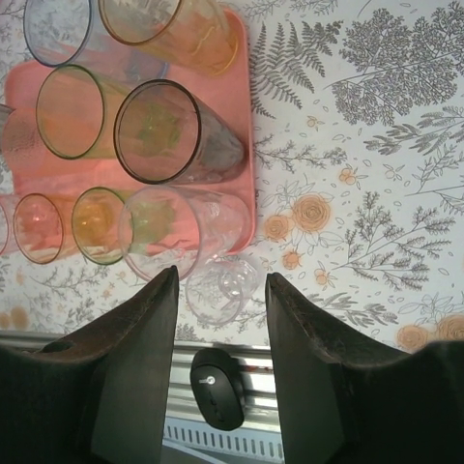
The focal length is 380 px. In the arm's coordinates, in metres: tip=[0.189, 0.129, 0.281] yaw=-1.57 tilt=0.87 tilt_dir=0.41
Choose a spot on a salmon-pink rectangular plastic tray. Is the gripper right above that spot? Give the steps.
Salmon-pink rectangular plastic tray: at (225, 92)
Spot straight below the gripper: (338, 228)
Offset right in the image ≈ -0.125 m
Offset up in the image ≈ 0.148 m
Image right, in the arm's axes = (cos(yaw), sin(yaw)) = (cos(-1.57), sin(-1.57)) = (0.001, -1.000)
Image up, in the arm's axes = (-sin(yaw), cos(yaw)) = (1.000, 0.001)
Move = offset right × image right + offset up × image up = -0.125 × (0.001, -1.000) + 0.148 × (1.000, 0.001) = (0.148, 0.125) m
Target = tip + move = (0.189, 0.129) + (0.148, 0.125) = (0.337, 0.254) m
Distance to move = √(0.148² + 0.125²) = 0.194 m
Lined up (within 0.02 m)? 0.194 ≥ 0.02, so no
